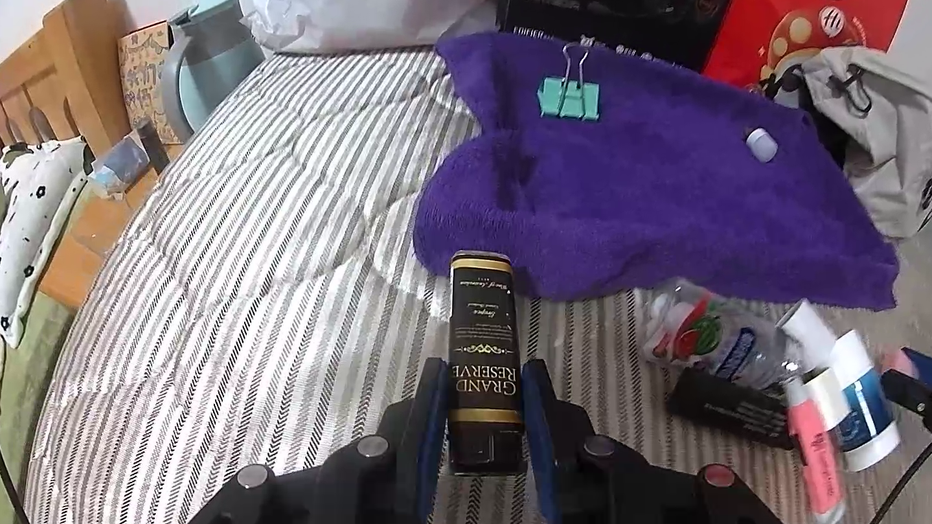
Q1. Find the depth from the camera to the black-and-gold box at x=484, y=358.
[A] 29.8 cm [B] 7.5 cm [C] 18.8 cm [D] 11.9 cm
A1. D

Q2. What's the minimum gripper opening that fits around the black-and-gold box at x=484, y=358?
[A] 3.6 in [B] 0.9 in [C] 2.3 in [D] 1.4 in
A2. B

